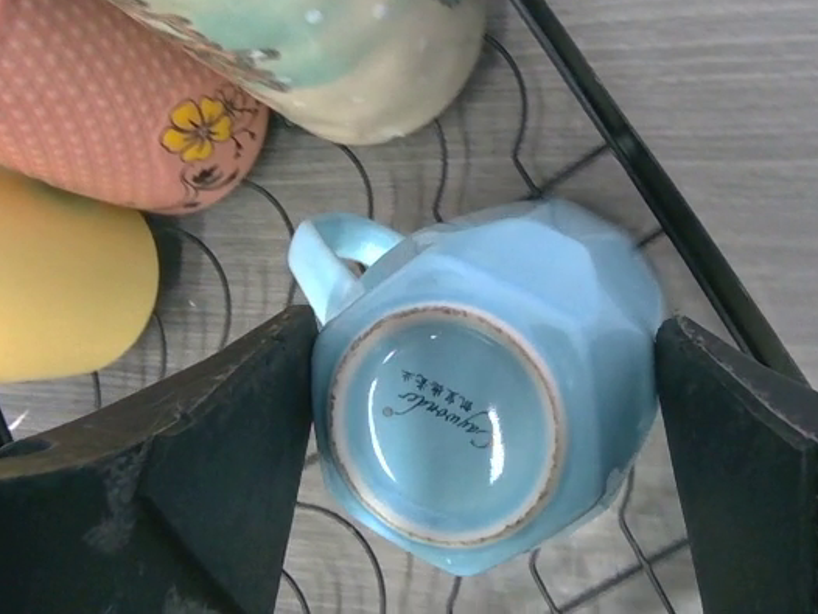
Carrying the dish rack at pixel (484, 159) to the yellow mug means a horizontal move to the left in the frame.
Considering only the image's vertical axis, the way the light blue cup lies from the yellow mug is down.
Vertical direction in the photo, the yellow mug to the dish rack at pixel (484, 159): up.
To place the yellow mug at the light blue cup, the robot would have to move it horizontally to the right in the image.
